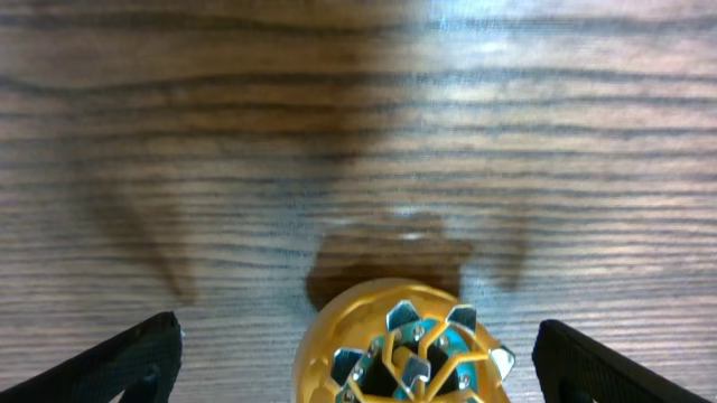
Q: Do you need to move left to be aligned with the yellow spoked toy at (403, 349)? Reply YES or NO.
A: NO
